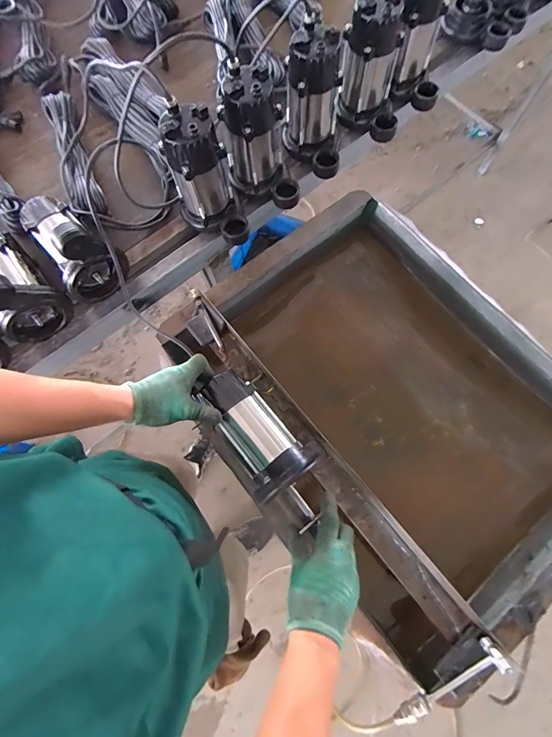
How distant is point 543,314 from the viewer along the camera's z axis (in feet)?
4.829

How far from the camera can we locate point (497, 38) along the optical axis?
0.819m

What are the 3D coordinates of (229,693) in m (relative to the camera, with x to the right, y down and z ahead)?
(-0.152, 1.058, 1.152)

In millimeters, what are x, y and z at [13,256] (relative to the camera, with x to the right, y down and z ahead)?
(-476, -203, 641)

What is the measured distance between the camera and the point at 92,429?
1.150m

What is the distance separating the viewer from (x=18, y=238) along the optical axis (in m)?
0.726

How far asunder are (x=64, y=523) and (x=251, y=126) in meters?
0.642

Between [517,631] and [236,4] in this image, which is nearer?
[517,631]

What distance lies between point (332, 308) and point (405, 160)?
1.255 metres

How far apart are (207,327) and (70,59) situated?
0.751 meters

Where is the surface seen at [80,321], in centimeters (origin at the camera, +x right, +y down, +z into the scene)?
(-38.0, -9.2, 68.5)

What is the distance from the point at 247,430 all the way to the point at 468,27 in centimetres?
107.1

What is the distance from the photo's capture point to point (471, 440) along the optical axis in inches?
29.87

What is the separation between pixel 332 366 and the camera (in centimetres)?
85.0

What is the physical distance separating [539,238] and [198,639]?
191.6 centimetres

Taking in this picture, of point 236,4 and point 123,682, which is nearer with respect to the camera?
point 123,682

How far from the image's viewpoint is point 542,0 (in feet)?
2.860

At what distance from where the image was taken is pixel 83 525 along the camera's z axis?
0.969ft

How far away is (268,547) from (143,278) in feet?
3.407

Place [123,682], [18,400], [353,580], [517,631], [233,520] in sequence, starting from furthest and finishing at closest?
[233,520]
[517,631]
[353,580]
[18,400]
[123,682]

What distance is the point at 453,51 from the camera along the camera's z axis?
856 mm

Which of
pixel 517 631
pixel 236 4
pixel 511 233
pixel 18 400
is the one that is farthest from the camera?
pixel 511 233

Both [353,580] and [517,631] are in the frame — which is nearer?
[353,580]
